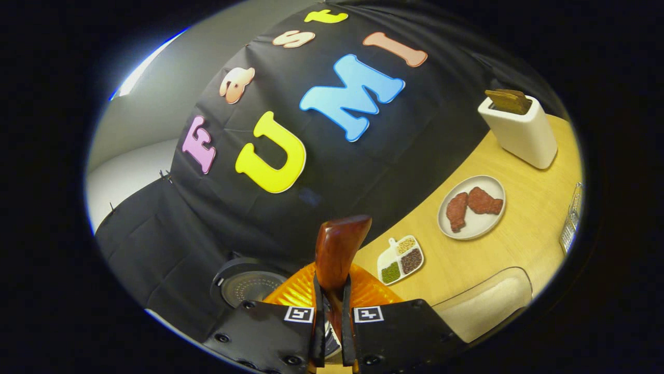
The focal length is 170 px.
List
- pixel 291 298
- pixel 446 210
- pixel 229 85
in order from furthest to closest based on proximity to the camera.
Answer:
pixel 229 85, pixel 446 210, pixel 291 298

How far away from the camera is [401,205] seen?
0.65 meters

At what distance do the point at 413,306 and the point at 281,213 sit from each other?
2.341ft

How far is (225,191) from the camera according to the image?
71.6cm

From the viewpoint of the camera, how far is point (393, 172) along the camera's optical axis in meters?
0.61

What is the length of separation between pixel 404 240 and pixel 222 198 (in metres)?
0.86

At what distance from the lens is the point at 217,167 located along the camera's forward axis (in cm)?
68.9

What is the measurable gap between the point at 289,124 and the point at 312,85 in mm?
206

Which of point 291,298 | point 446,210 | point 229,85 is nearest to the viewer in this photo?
point 291,298

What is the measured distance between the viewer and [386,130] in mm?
564

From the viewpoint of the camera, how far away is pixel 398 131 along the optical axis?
0.56 m

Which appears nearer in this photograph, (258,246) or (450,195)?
(450,195)

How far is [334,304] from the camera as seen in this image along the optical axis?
0.09 meters

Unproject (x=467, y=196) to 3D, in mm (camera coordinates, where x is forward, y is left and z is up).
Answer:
(376, -399, -18)

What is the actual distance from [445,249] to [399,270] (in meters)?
0.16

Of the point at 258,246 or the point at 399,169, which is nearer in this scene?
the point at 399,169

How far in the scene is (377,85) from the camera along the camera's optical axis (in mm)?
504

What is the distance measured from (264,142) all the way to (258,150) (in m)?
0.05

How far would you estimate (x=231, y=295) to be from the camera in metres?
0.26

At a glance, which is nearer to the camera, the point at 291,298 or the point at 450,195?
the point at 291,298

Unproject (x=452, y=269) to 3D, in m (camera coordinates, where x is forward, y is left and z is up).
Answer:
(0.275, -0.282, -0.213)

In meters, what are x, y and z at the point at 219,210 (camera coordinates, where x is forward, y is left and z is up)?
(0.745, 0.626, -0.120)

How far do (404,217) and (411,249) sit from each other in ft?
0.67
